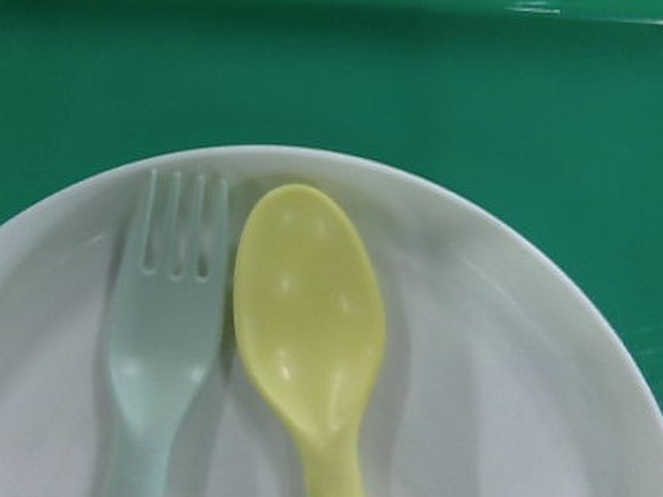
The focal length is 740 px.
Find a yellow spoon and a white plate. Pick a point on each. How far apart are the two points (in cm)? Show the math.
Yellow spoon: at (311, 323), depth ≈ 16.5 cm
White plate: at (514, 418), depth ≈ 17.3 cm
Gap in the image plane ≈ 5.3 cm
Depth gap = 17.3 - 16.5 = 0.8 cm
Distance = sqrt(gap in the image plane^2 + depth gap^2) = sqrt(5.3^2 + 0.8^2) = 5.4 cm
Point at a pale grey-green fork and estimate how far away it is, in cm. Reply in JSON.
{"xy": [167, 337], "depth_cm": 16.6}
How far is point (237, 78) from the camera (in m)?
0.185
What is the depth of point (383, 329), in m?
0.167
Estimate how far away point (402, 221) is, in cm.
17.0
